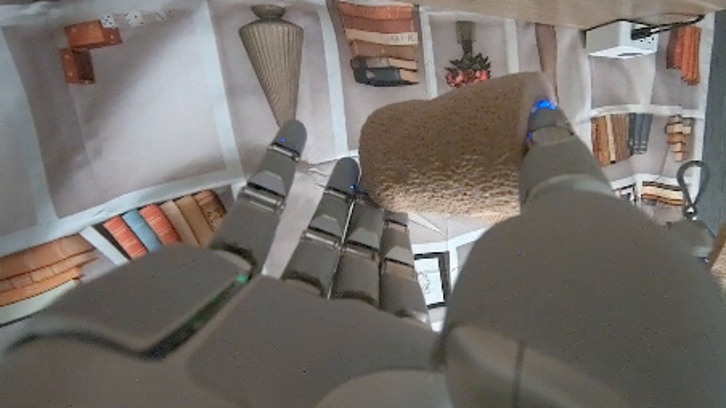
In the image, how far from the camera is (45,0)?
39.5 cm

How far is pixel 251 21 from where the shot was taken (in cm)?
45.7

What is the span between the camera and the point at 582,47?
718 mm

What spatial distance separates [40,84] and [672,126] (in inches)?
44.99

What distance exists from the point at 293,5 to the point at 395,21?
15.7 cm

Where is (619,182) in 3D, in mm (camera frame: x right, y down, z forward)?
(602, -47, 796)

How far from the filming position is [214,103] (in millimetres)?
464

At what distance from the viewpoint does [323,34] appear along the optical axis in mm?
493

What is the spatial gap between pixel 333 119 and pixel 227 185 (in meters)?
0.165

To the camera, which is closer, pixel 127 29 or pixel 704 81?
pixel 127 29

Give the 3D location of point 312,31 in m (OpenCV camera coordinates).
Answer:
(-0.065, -0.210, 0.487)

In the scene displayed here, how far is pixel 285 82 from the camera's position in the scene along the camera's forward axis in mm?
489

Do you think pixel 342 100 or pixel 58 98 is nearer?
pixel 58 98

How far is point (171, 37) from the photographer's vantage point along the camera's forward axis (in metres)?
0.428

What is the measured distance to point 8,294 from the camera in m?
0.395

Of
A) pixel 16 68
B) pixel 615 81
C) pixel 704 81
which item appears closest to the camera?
pixel 16 68

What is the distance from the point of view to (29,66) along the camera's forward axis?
1.289 ft

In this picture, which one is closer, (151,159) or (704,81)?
(151,159)

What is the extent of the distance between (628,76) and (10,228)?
43.01 inches

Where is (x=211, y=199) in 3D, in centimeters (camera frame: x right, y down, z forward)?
(-18.9, -0.4, 46.7)

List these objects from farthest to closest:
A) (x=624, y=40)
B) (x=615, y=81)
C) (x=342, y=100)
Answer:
(x=615, y=81), (x=624, y=40), (x=342, y=100)

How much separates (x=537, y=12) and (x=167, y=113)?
0.587 metres
